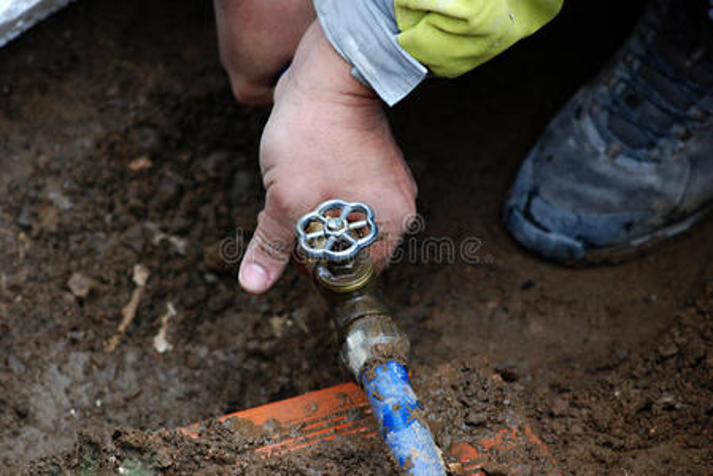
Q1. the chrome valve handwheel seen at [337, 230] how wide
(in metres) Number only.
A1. 0.053

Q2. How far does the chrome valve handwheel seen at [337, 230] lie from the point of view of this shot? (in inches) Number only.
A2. 27.3

